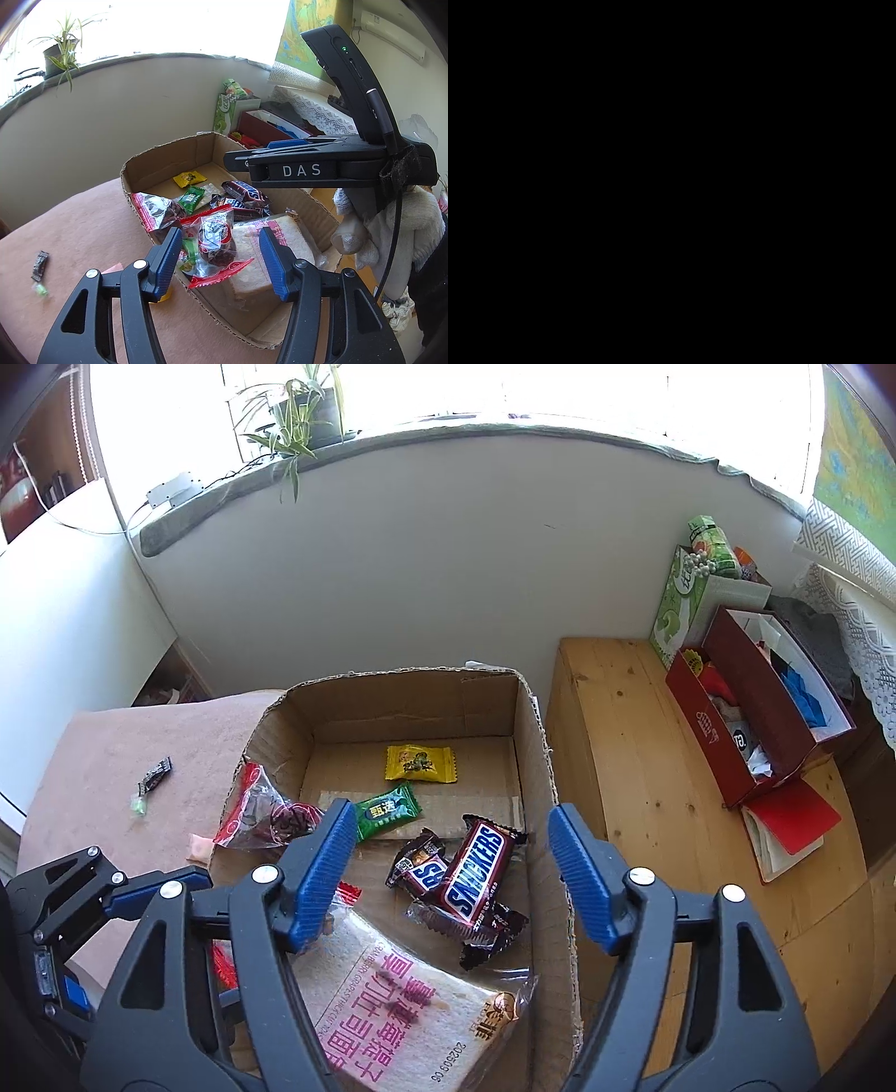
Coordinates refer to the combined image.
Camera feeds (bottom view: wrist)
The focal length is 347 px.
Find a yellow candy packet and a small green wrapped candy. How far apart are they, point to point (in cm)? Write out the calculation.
Yellow candy packet: pixel (421, 763), depth ~ 22.7 cm
Small green wrapped candy: pixel (387, 809), depth ~ 21.1 cm
Gap across the image ~ 3.5 cm
Depth gap = 22.7 - 21.1 = 1.6 cm
Total distance = sqrt(gap across the image**2 + depth gap**2) = sqrt(3.5**2 + 1.6**2) = 3.8 cm
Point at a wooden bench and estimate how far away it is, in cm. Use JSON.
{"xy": [643, 756], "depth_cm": 51.2}
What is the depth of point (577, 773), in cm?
59.1
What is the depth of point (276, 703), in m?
0.214
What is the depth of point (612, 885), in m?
0.076
